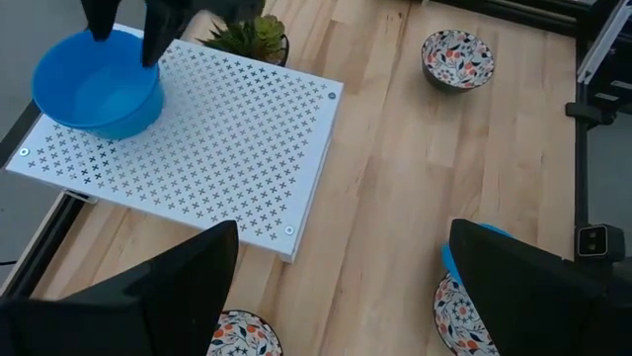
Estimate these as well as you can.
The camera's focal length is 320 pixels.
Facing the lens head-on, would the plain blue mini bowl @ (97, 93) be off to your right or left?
right
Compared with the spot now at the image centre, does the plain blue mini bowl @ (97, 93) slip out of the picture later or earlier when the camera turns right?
earlier
